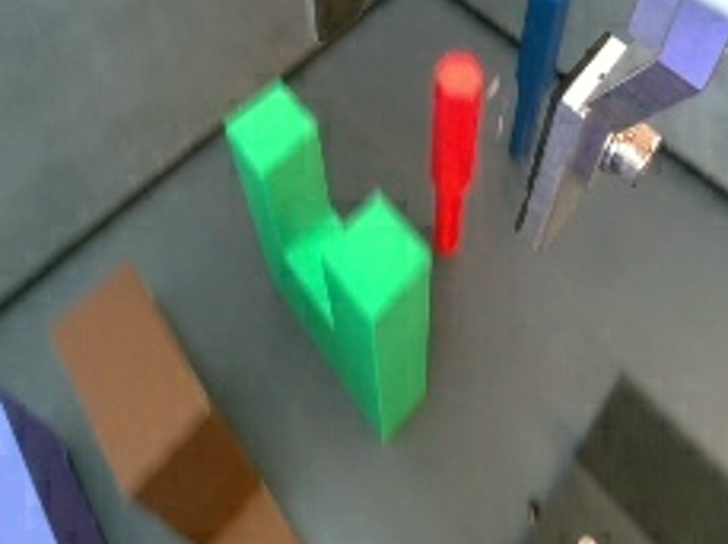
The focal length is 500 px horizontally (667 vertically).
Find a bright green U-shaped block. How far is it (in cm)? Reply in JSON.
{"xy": [360, 284], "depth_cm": 18.0}
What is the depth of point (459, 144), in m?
0.241
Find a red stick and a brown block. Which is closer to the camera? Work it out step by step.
Red stick: at (459, 77), depth ≈ 23.0 cm
Brown block: at (166, 443), depth ≈ 15.3 cm
Comparison: 15.3 < 23.0
Closer: brown block
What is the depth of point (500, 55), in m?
0.389
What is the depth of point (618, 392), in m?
0.227
